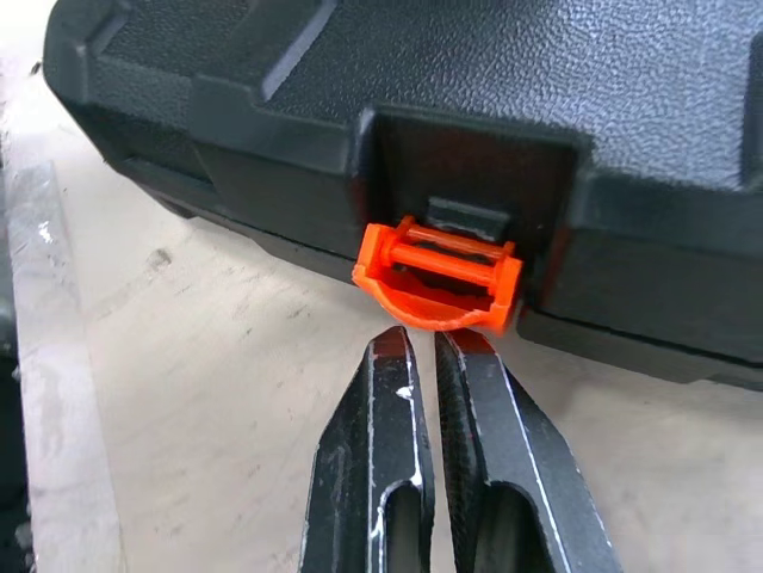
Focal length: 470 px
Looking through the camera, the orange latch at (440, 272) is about 8.3 cm away.
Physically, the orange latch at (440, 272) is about 2.8 cm in length.
